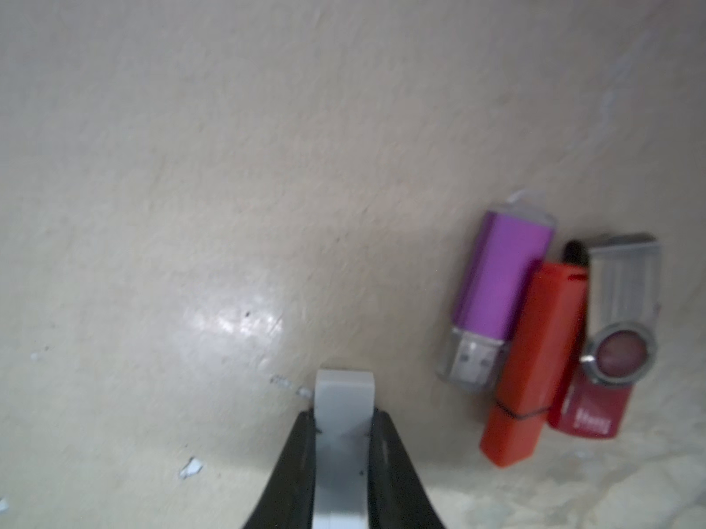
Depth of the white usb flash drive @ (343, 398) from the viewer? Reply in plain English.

In this image, the depth of the white usb flash drive @ (343, 398) is roughly 90 mm.

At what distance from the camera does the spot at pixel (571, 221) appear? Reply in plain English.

Looking through the camera, the spot at pixel (571, 221) is about 85 mm away.

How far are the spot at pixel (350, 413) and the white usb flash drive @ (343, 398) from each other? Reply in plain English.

A straight line from the spot at pixel (350, 413) to the white usb flash drive @ (343, 398) would be 5 mm long.

